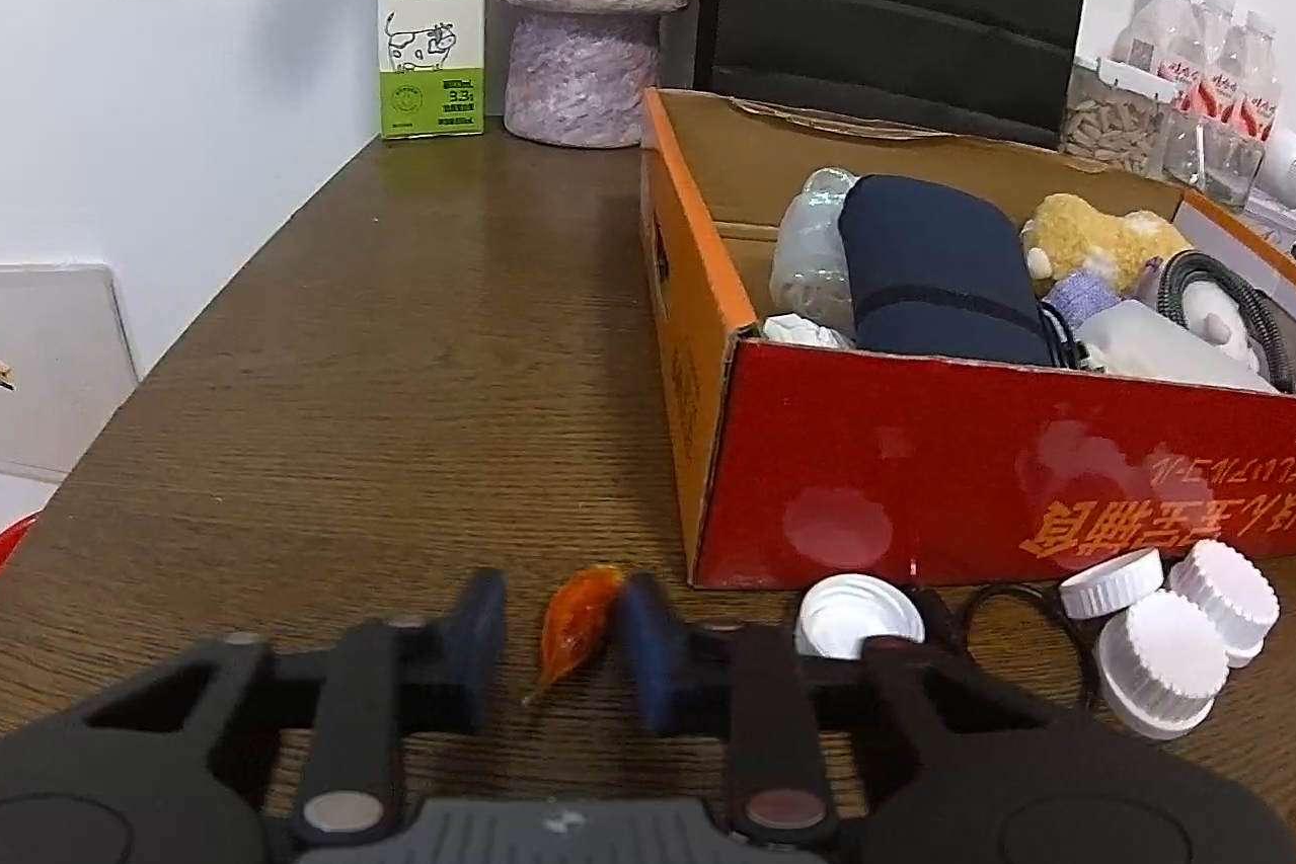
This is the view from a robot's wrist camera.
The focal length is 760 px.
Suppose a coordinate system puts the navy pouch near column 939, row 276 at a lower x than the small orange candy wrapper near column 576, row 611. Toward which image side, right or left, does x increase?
Left.
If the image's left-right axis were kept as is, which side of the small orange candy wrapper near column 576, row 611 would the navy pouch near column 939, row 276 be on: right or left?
Right.
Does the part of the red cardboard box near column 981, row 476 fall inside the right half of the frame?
Yes.
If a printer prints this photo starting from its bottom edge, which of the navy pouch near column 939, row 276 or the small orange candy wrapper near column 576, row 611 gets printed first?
The small orange candy wrapper.
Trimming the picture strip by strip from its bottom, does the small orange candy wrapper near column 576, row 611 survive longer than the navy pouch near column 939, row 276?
No.
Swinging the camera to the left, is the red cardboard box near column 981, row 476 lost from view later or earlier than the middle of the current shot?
Earlier.
